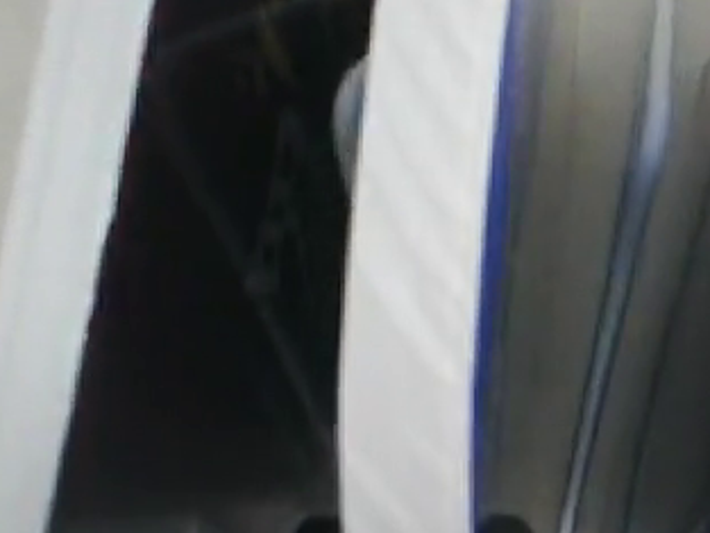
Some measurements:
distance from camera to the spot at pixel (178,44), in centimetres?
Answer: 11.9 centimetres.
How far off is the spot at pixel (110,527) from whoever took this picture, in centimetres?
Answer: 12.5 centimetres.
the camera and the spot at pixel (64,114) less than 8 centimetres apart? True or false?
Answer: False.
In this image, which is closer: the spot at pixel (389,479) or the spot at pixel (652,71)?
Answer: The spot at pixel (389,479).
